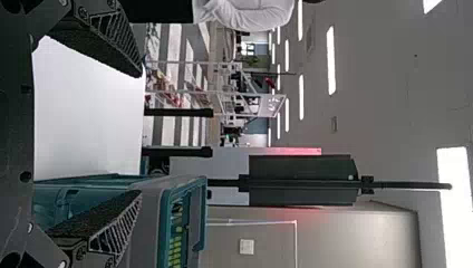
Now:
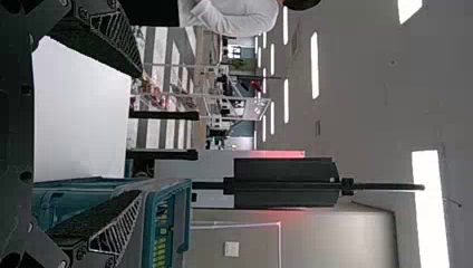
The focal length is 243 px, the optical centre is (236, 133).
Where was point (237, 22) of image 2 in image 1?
[251, 17]
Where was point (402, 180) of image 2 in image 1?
[426, 178]
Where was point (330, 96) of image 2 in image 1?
[348, 92]
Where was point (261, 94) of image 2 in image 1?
[275, 90]
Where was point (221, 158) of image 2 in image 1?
[236, 155]
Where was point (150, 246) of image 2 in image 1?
[165, 244]
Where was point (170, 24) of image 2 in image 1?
[184, 20]
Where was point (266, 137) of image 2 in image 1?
[280, 134]
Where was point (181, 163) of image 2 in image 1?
[196, 160]
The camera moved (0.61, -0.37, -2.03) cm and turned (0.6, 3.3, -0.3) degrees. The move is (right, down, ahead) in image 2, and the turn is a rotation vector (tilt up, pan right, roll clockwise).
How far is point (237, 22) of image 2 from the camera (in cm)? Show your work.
In image 1: (251, 17)
Lens distortion: small
Corrected for the turn = (251, 17) rotated by (-0.6, -3.3, 0.3) degrees = (238, 20)
Disparity in y = 20 - 22 = -2 px, too small to triangulate
Depth by eye ≈ 122.9 cm
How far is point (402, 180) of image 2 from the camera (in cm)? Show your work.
In image 1: (426, 178)
Lens distortion: small
Corrected for the turn = (426, 178) rotated by (-0.6, -3.3, 0.3) degrees = (405, 180)
Disparity in x = 405 - 402 = 3 px, too small to triangulate
Depth by eye ≈ 218.6 cm
